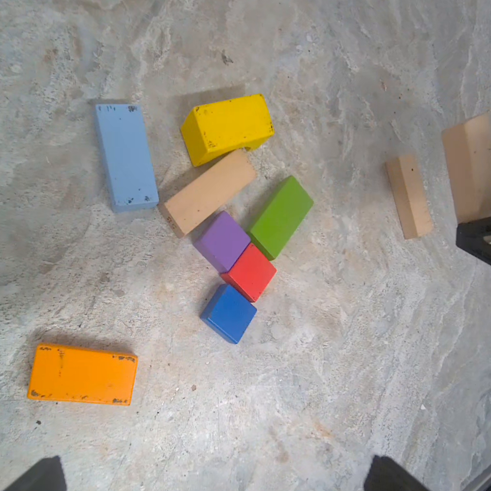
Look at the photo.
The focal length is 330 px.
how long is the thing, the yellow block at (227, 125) 6.4 centimeters.
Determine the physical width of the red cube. 2.9 centimeters.
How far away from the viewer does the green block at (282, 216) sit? 25.3 centimeters.
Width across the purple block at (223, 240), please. 3.4 centimeters.
